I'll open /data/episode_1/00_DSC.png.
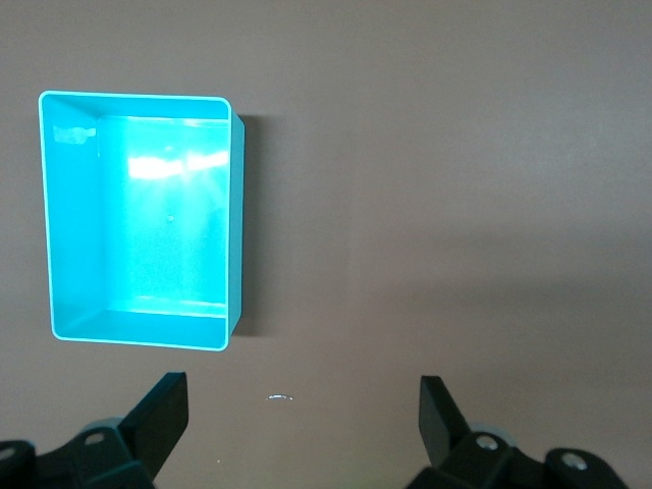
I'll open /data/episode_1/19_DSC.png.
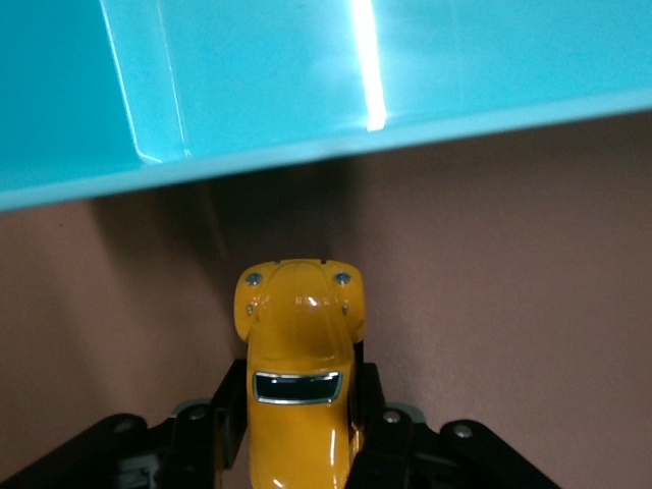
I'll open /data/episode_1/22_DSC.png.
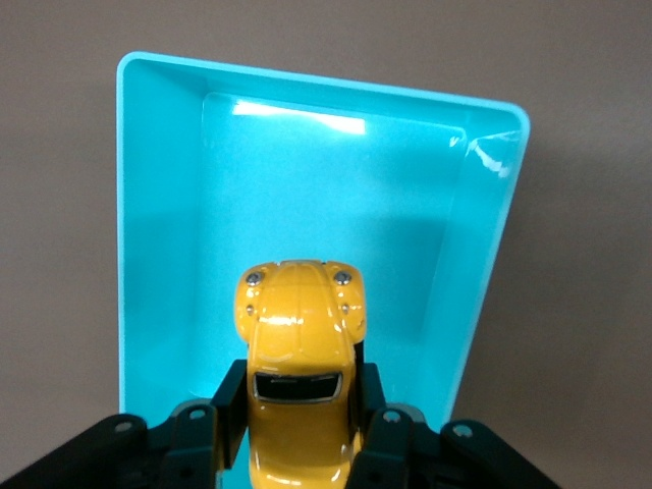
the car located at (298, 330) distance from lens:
13.4 cm
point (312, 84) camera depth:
23.3 cm
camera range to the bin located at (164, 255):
31.9 cm
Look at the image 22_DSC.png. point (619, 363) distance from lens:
35.4 cm
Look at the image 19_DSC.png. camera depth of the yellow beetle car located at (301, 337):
13.4 cm
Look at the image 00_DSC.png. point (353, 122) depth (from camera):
56.6 cm
